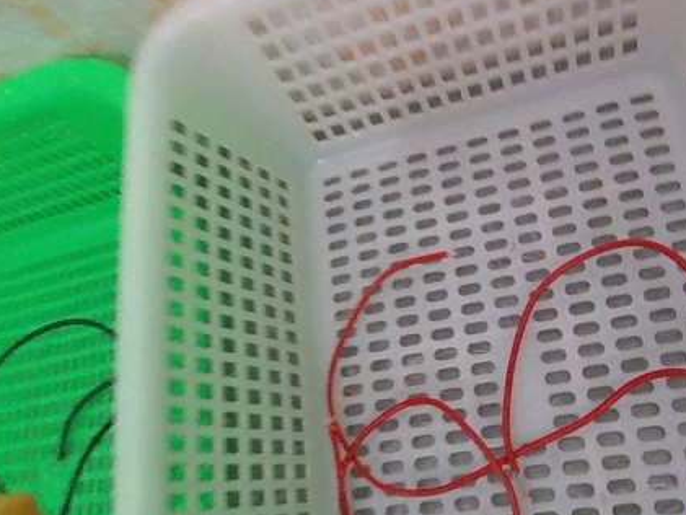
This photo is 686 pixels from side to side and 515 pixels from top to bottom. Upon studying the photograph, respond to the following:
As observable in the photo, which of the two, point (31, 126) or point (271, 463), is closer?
point (271, 463)

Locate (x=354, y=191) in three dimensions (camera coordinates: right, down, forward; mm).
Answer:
(6, -35, 340)

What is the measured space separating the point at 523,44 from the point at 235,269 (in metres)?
0.167

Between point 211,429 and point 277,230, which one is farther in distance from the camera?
point 277,230

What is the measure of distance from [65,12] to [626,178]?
0.265 m

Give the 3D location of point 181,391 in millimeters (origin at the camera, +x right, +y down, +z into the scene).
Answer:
(-61, 51, 241)

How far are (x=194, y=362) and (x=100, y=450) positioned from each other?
0.136 meters

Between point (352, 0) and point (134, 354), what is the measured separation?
0.171 m

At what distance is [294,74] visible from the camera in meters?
0.308

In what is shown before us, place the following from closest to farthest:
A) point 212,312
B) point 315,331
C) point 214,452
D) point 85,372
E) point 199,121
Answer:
point 214,452
point 212,312
point 199,121
point 315,331
point 85,372

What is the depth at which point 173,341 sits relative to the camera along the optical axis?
0.801 ft

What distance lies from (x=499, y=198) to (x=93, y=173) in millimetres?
224

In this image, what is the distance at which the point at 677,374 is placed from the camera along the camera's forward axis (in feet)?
0.770

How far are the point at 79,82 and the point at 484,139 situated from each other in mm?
198

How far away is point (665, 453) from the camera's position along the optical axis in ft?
0.807

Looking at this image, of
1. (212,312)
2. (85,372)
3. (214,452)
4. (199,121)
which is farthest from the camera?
(85,372)

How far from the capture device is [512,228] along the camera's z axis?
299 mm

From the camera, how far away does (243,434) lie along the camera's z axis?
0.257 metres

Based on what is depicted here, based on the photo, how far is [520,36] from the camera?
29.2 cm

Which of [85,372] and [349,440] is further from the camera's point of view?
[85,372]

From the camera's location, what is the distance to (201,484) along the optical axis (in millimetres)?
233

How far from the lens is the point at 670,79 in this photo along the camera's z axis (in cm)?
29.2

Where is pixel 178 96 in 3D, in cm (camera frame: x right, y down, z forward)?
(-7.2, -7.0, 28.4)
